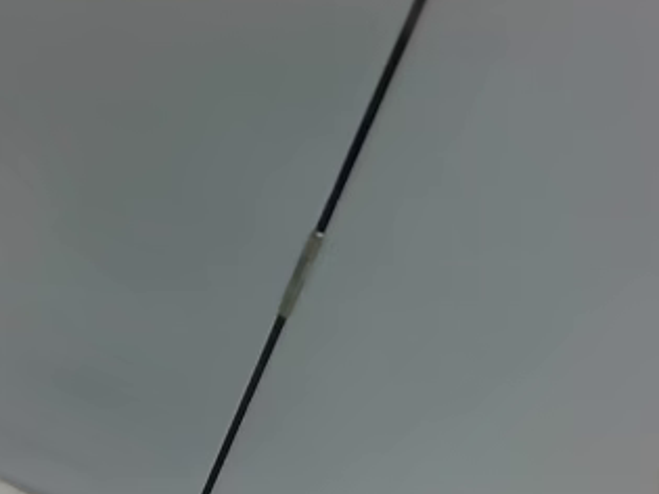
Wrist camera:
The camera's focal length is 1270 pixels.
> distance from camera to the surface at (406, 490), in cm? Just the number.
52.0
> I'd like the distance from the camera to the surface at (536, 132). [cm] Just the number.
39.1
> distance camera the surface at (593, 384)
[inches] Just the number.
17.9
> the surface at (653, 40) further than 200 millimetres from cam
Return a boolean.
True
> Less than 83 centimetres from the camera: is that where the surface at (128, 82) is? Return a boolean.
True
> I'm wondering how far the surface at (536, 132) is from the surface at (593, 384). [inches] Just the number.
4.3
